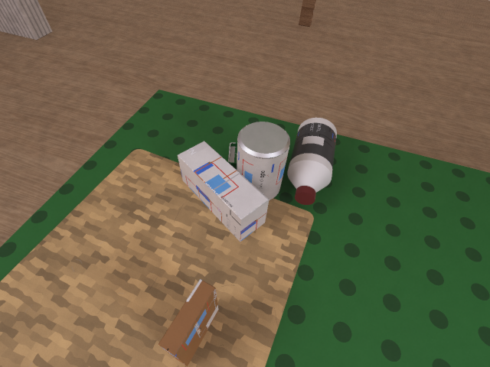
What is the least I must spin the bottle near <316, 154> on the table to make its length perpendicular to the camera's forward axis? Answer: 74 deg
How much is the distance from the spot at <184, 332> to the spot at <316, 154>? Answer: 300 mm
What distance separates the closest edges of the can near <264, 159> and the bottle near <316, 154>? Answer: 8 mm
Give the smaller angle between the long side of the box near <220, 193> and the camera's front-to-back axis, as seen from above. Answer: 44 deg
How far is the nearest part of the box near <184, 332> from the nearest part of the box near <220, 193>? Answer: 95 mm
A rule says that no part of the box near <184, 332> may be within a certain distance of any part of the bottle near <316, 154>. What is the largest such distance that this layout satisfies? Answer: 187 mm
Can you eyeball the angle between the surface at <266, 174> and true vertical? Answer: 0 deg
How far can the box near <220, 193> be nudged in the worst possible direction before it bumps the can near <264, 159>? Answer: 5 mm
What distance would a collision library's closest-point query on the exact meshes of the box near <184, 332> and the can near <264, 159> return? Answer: 167 mm
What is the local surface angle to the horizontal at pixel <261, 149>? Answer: 1 deg
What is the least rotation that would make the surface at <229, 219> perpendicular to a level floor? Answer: 0 deg
